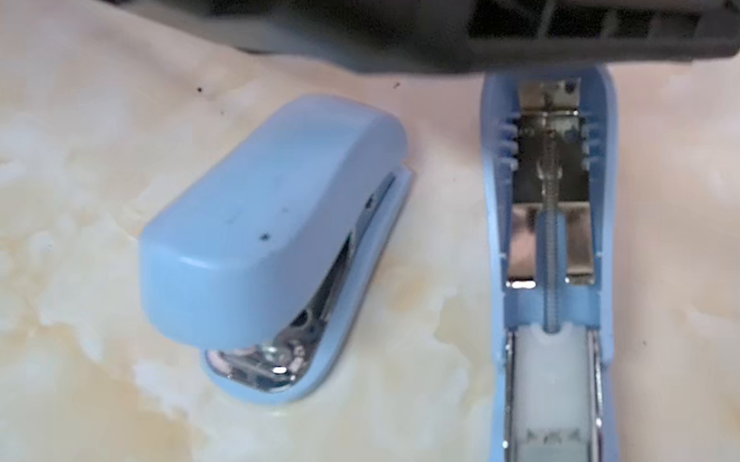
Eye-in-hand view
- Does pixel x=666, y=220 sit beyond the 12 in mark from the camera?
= no
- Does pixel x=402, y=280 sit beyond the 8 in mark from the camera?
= no
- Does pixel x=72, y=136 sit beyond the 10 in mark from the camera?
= no
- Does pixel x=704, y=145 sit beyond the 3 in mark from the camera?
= yes
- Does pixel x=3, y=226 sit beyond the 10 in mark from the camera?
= no
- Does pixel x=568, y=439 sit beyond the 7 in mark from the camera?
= no
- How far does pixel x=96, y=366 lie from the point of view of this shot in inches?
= 5.8
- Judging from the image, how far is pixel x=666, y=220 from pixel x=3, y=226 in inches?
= 6.4
